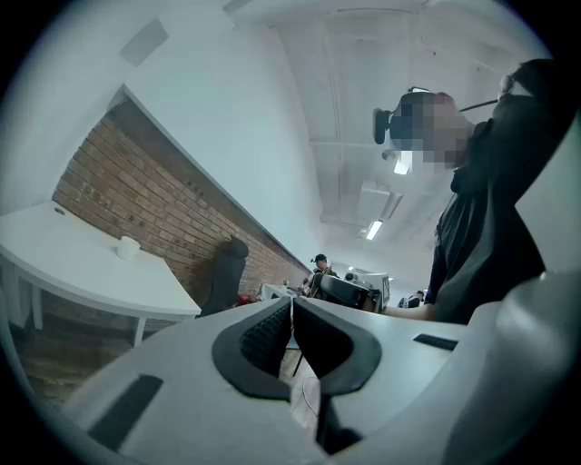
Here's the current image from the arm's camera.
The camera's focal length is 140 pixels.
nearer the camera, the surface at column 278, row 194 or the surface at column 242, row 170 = surface at column 242, row 170
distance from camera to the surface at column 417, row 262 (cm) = 371.0
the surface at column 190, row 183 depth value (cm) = 85.5
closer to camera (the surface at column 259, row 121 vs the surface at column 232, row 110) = surface at column 232, row 110
